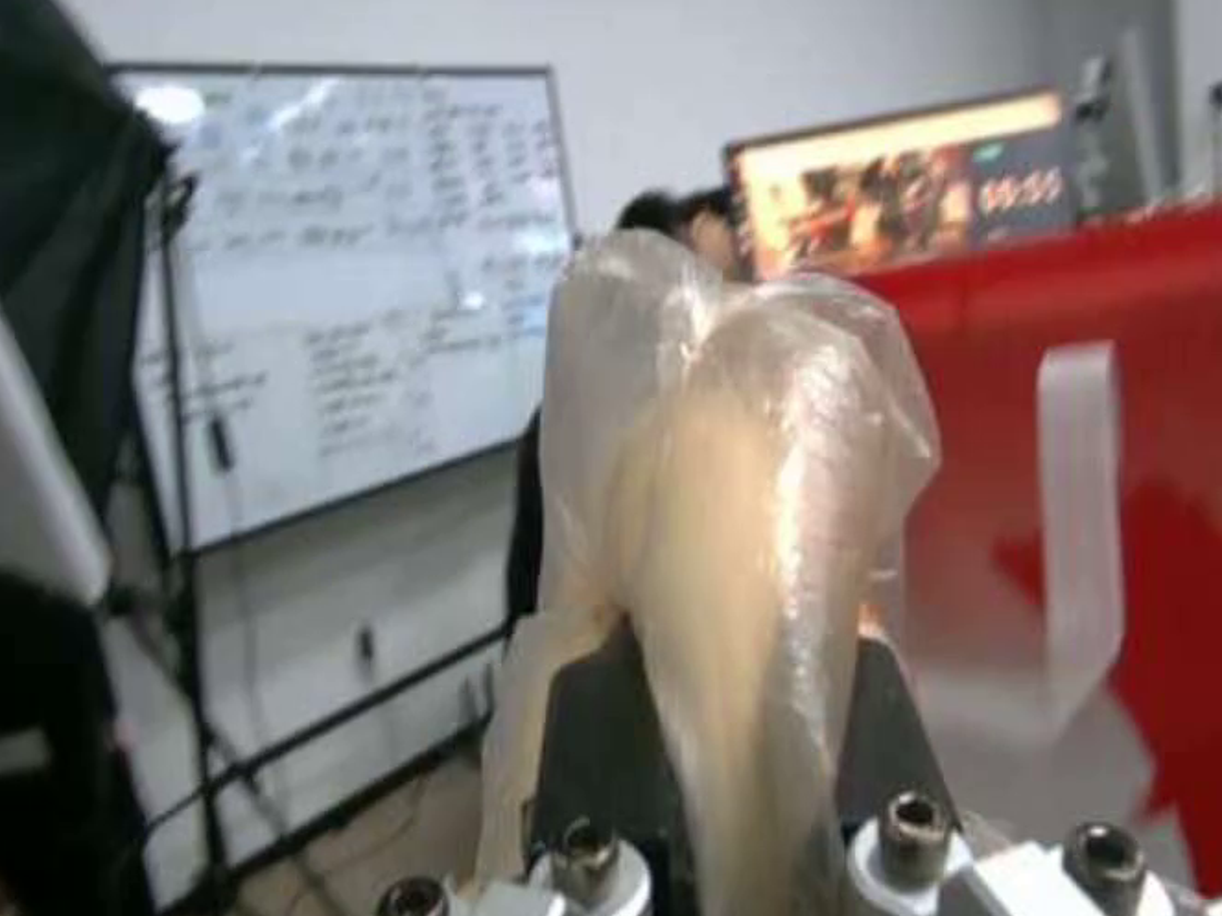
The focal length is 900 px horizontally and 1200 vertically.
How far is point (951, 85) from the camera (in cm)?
496.6
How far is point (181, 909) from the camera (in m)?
2.286
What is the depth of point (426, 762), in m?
2.948
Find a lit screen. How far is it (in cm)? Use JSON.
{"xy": [904, 203], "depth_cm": 151.3}
